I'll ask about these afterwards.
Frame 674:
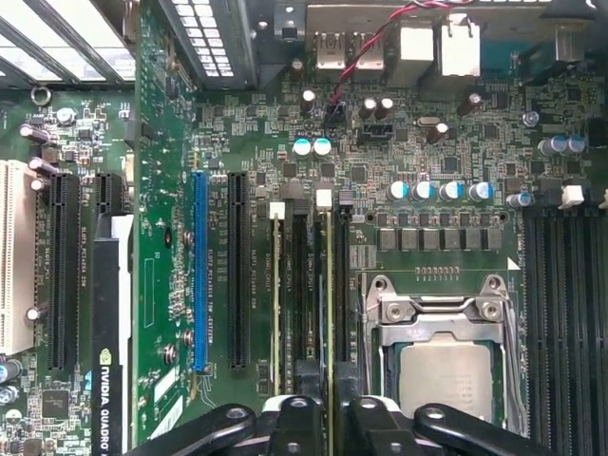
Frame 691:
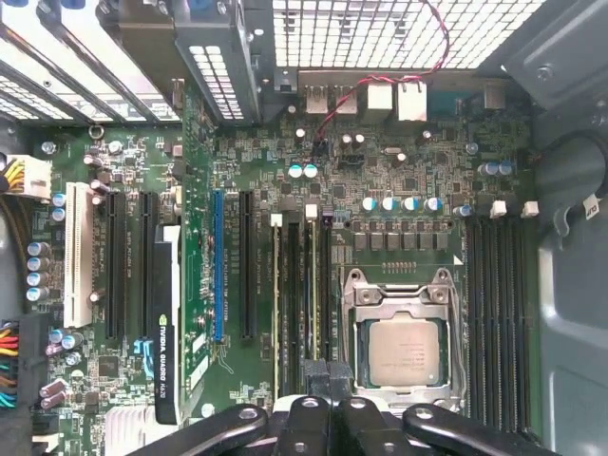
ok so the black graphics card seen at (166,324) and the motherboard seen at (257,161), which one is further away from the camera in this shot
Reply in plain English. That's the motherboard.
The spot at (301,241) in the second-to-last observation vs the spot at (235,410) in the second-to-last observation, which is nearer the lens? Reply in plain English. It looks like the spot at (235,410) in the second-to-last observation is nearer.
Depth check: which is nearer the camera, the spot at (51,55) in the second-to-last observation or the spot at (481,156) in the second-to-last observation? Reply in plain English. the spot at (51,55) in the second-to-last observation
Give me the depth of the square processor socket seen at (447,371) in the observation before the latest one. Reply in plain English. The depth is 17.4 cm.
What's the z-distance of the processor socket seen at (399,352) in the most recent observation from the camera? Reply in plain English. Around 23.0 cm.
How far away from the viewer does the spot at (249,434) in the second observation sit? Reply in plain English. Approximately 10.0 cm.
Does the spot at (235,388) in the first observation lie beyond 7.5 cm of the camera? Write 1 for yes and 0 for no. 1
